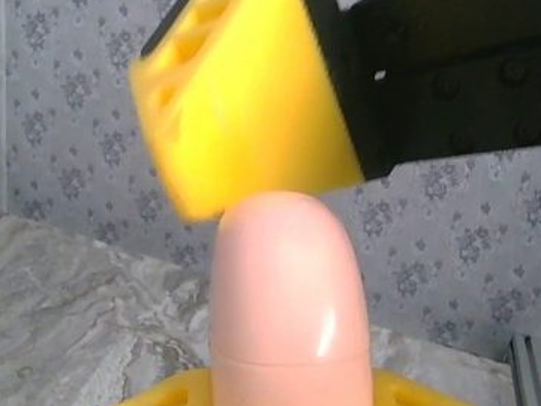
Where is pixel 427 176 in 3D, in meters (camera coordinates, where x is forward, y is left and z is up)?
(0.666, -0.179, 0.031)

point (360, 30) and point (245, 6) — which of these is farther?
point (360, 30)

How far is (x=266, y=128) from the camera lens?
0.111 m

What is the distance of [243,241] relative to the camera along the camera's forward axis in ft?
0.242

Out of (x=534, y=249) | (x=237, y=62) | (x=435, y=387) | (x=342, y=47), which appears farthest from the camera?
(x=534, y=249)

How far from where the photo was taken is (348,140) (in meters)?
0.137

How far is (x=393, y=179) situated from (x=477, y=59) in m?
0.552

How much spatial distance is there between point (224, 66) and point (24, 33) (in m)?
0.733

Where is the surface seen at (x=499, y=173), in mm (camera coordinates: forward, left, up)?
(643, -253, 33)

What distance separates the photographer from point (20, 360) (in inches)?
20.86

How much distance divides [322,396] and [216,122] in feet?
0.164

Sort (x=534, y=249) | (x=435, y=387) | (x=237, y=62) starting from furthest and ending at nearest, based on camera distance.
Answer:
(x=534, y=249) > (x=435, y=387) > (x=237, y=62)

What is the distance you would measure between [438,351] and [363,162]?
0.554 metres

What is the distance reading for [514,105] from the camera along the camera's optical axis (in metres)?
0.134

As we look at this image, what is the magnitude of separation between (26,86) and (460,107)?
2.422 feet

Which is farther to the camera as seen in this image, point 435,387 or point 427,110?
point 435,387

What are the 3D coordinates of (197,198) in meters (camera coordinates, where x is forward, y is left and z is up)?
(0.094, 0.012, 0.001)

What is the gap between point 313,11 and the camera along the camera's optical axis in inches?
5.07

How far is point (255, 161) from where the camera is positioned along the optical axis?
0.352ft

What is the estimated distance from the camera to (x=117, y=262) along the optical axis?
0.700 metres

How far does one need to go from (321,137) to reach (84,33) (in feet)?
2.189

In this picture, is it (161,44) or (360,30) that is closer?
(161,44)

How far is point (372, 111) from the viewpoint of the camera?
14.9 centimetres
